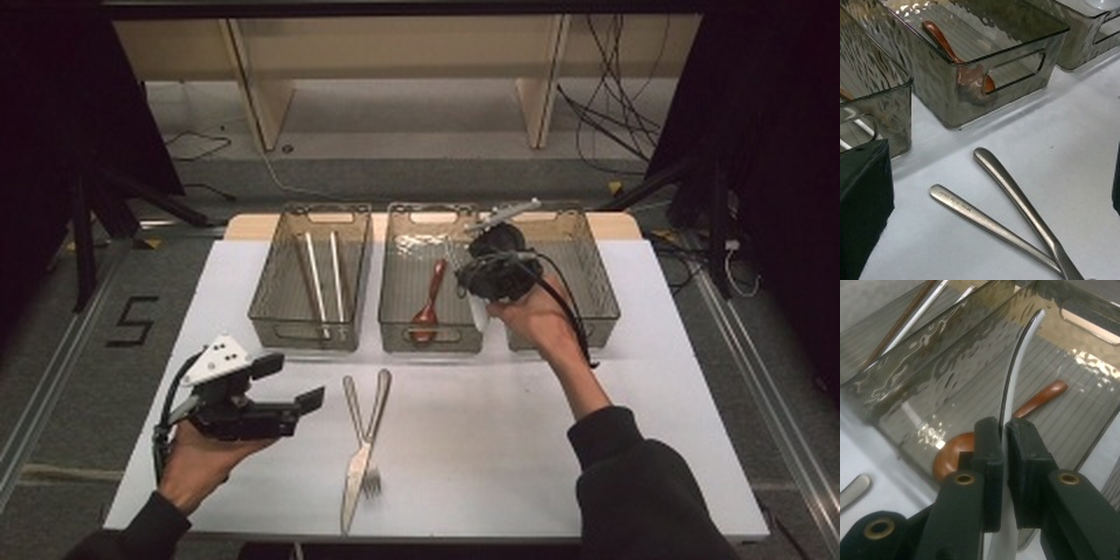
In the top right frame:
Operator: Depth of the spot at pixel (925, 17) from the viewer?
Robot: ~44.0 cm
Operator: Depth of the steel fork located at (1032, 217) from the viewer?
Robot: ~23.5 cm
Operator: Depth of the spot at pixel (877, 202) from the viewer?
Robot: ~8.4 cm
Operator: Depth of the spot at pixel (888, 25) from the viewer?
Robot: ~30.3 cm
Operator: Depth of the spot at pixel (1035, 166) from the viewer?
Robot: ~27.7 cm
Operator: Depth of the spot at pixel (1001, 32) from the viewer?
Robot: ~39.3 cm
